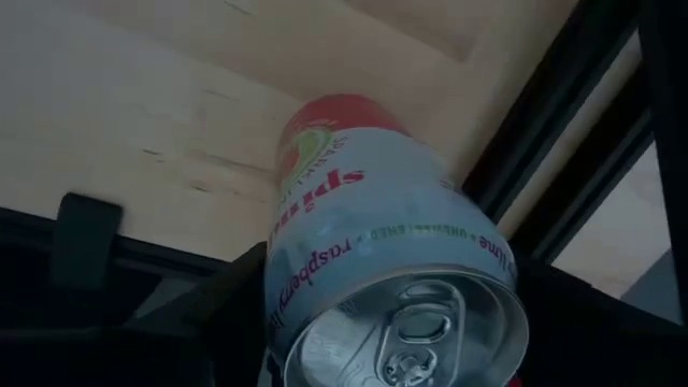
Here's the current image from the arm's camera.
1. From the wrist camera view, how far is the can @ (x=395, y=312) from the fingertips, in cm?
3.5 cm
